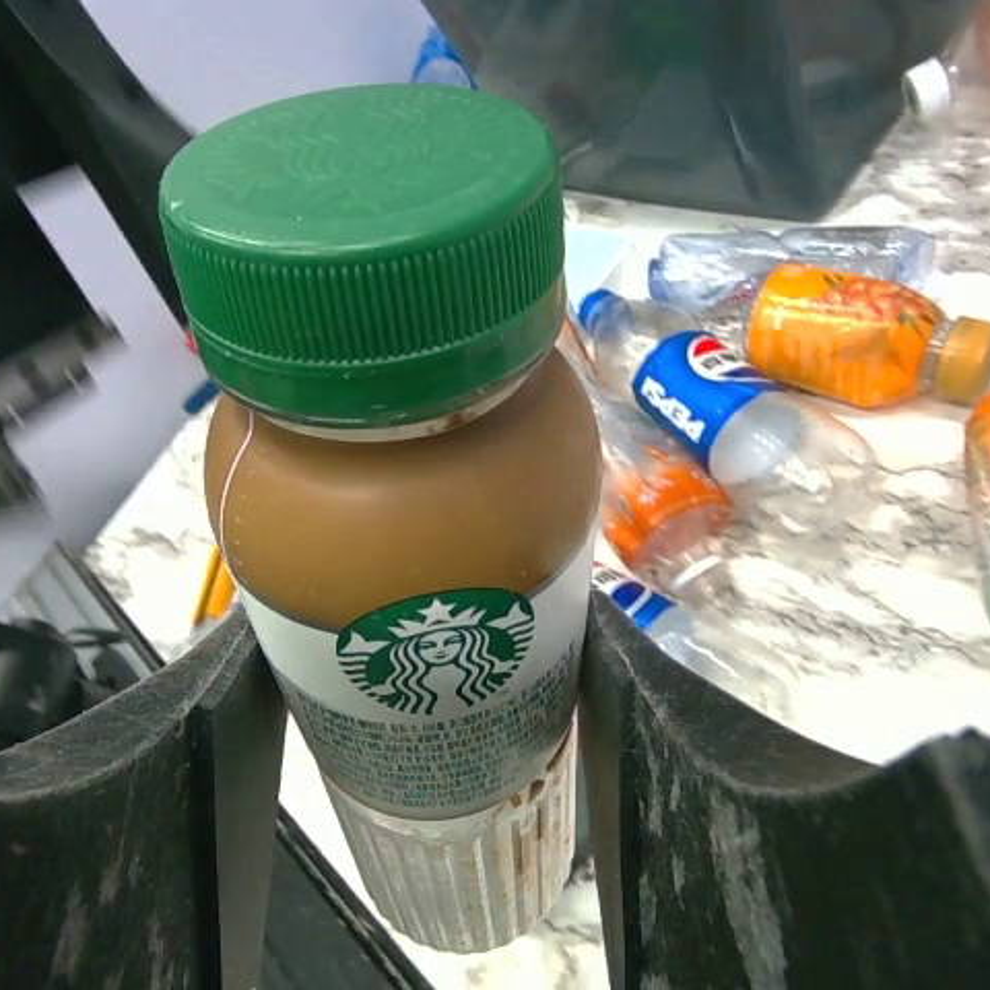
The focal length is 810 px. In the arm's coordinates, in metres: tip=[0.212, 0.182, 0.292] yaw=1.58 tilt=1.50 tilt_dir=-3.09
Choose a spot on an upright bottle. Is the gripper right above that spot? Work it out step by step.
Upright bottle: pixel (409, 516)
Where the gripper would land: (780, 874)
Gap right in the picture ~ 0.031 m (measured in the arm's xy plane; from this camera angle, the point appears left of the landing spot)
Gap up in the picture ~ -0.025 m (measured in the arm's xy plane; from this camera angle, the point appears above the landing spot)
Picture right, in the arm's axes = (cos(yaw), sin(yaw)) = (cos(1.58), sin(1.58)) = (-0.009, 1.000)
Picture up, in the arm's axes = (-sin(yaw), cos(yaw)) = (-1.000, -0.009)
Move = gap right * picture right + gap up * picture up = 0.031 * (-0.009, 1.000) + (-0.025) * (-1.000, -0.009) = (0.025, 0.031) m
Goal = tip + move = (0.212, 0.182) + (0.025, 0.031) = (0.237, 0.213) m
Distance to move = sqrt(0.025**2 + 0.031**2) = 0.040 m
Lined up (within 0.02 m)? 0.040 >= 0.02, so no
